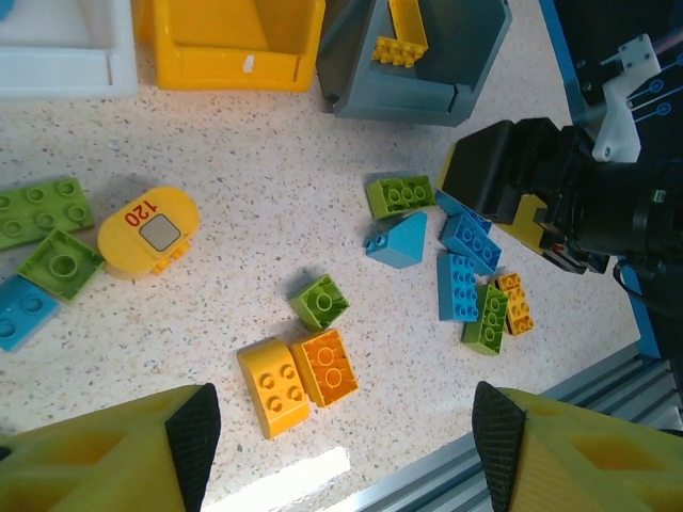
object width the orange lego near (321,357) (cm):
3.5
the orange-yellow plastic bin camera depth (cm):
35.5
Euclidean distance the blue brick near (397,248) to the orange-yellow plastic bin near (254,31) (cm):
22.3
